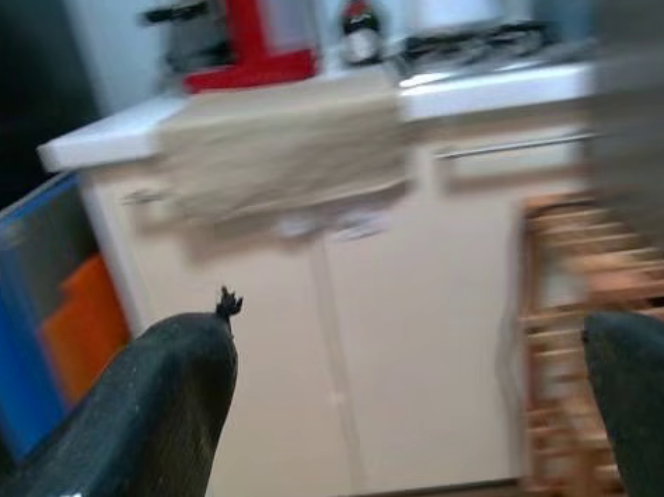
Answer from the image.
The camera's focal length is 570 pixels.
Input: What depth does the camera see the spot at x=534, y=7 at in m?
Output: 1.009
Input: What depth does the camera see the spot at x=352, y=413 at in m?
Output: 0.911
Input: What depth does the camera see the spot at x=455, y=98 at in m?
Output: 0.713
